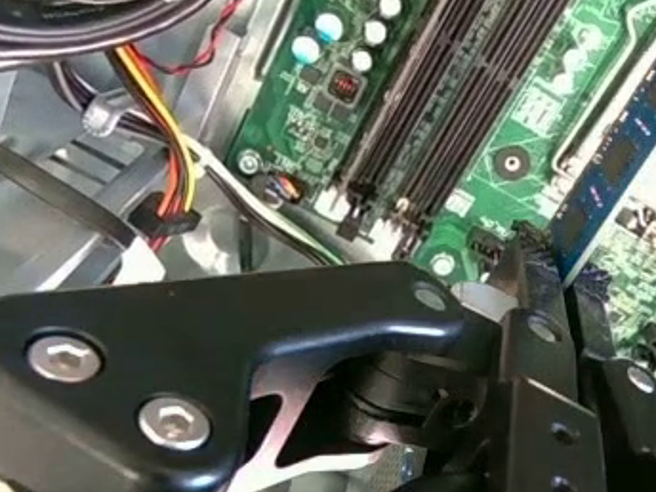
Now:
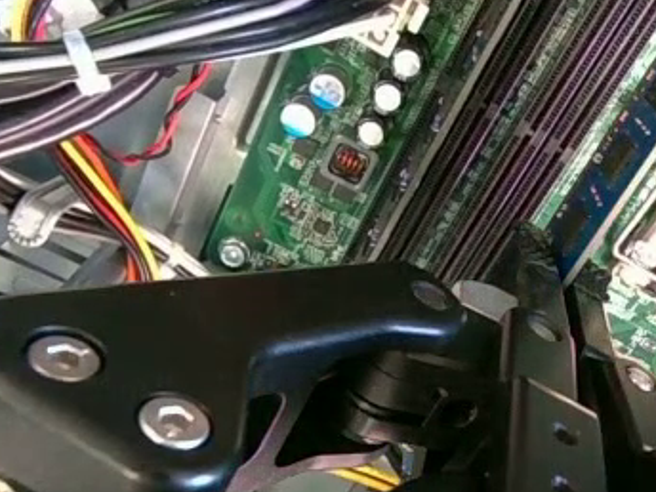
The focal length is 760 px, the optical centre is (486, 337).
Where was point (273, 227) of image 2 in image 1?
[282, 142]
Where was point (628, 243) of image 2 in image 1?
[563, 158]
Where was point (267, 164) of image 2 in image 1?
[279, 89]
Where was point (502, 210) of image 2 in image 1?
[463, 128]
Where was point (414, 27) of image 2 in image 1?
out of view
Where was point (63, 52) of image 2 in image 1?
out of view
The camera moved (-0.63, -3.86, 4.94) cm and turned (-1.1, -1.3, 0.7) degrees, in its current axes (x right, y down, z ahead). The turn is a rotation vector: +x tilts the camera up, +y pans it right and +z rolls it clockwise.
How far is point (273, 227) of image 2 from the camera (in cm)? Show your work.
Match in image 1: (282, 142)
Lens distortion: small
Without the rotation = (282, 142) rotated by (1.1, 1.3, -0.7) degrees = (297, 130)
Shift in y = 130 - 227 = -97 px
Pixels from centre = 130 - 337 = -207 px
Depth = (focal length * move down - pixels from centre * move ahead) / shift = (760 * (-3.86) - (-207) * 4.94) / (-97) = (-2933.6 - (-1022.58)) / (-97) = -1911.02 / (-97) = 19.7 cm
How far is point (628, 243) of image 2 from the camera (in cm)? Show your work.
Match in image 1: (563, 158)
Lens distortion: small
Without the rotation = (563, 158) rotated by (1.1, 1.3, -0.7) degrees = (579, 141)
Shift in y = 141 - 243 = -102 px
Pixels from centre = 141 - 337 = -196 px
Depth = (focal length * move down - pixels from centre * move ahead) / shift = (760 * (-3.86) - (-196) * 4.94) / (-102) = (-2933.6 - (-968.24)) / (-102) = -1965.36 / (-102) = 19.3 cm
